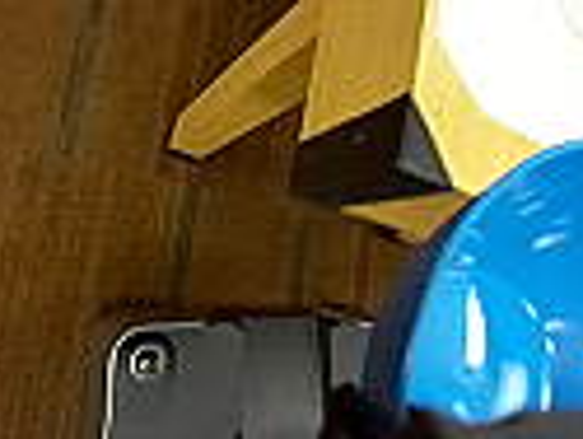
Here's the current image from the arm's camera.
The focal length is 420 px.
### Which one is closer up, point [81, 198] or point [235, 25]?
point [81, 198]

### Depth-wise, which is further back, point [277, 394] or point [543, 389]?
point [277, 394]

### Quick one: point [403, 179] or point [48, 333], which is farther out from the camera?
point [48, 333]

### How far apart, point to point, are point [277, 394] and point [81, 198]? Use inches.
22.3 inches

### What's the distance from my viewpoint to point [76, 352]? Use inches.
33.9 inches

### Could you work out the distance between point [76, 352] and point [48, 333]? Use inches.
2.6 inches

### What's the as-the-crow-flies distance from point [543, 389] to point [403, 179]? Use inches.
4.8 inches

